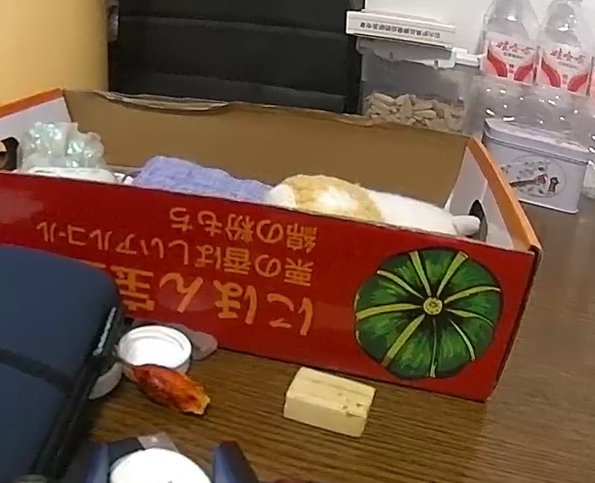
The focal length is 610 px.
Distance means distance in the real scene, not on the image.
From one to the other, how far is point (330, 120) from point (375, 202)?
0.152 metres

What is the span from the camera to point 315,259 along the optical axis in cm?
24.0

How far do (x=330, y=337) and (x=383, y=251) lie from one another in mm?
45

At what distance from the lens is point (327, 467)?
205 mm

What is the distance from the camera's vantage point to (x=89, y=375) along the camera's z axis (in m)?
0.195

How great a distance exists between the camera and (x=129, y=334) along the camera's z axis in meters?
0.250

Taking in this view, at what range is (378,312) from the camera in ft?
0.801

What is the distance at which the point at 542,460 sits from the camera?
22.2cm

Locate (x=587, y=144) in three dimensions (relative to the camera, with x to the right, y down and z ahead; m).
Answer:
(0.322, -0.111, 0.612)

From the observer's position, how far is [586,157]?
54.5 centimetres

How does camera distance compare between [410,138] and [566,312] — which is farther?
[410,138]

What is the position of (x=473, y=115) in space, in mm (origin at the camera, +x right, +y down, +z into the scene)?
(189, -134, 618)

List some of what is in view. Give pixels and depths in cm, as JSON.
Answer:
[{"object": "tan block", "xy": [327, 402], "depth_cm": 22.2}, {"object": "white cap", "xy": [155, 348], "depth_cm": 24.2}, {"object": "orange wrapper", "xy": [171, 387], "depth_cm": 21.8}]

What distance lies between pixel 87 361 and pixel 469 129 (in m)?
0.512

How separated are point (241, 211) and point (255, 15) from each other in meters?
0.422

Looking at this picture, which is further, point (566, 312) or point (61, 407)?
point (566, 312)

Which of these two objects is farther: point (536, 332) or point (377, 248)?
point (536, 332)

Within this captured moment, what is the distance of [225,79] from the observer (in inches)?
24.57
